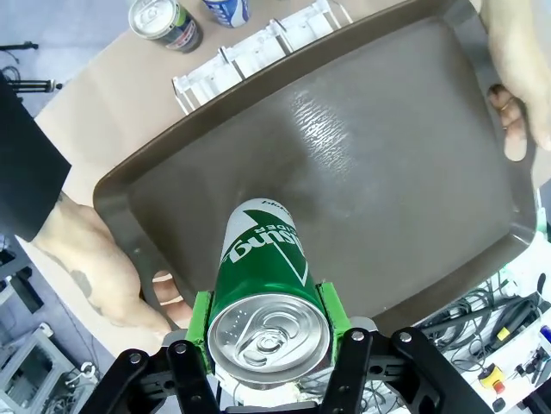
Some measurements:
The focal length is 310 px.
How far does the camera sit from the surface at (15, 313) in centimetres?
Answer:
Approx. 168.1cm.
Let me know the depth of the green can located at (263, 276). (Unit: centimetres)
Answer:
Approx. 12.5cm.
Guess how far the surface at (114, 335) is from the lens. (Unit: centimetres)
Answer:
Approx. 57.5cm.
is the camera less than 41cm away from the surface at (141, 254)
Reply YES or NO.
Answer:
YES.
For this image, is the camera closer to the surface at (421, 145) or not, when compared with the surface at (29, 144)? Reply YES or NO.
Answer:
NO.
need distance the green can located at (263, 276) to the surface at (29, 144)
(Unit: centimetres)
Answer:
Approx. 19.7cm.
